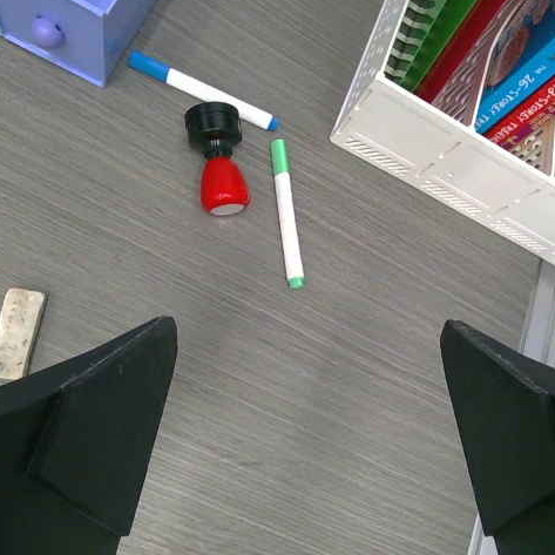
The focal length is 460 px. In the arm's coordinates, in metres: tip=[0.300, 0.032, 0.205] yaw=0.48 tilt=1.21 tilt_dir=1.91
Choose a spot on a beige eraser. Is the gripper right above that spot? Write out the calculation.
Beige eraser: at (6, 361)
Spot straight below the gripper: (216, 376)
Error right in the picture ≈ -0.125 m
Error up in the picture ≈ 0.003 m
Picture right, in the arm's axes = (cos(yaw), sin(yaw)) = (cos(0.48), sin(0.48)) = (0.887, 0.462)
Picture up, in the arm's axes = (-sin(yaw), cos(yaw)) = (-0.462, 0.887)
Move = error right × picture right + error up × picture up = -0.125 × (0.887, 0.462) + 0.003 × (-0.462, 0.887) = (-0.112, -0.055) m
New position = tip + move = (0.300, 0.032) + (-0.112, -0.055) = (0.188, -0.023) m
Distance to move = √((-0.112)² + (-0.055)²) = 0.125 m
Lined up (within 0.02 m)? 0.125 ≥ 0.02, so no
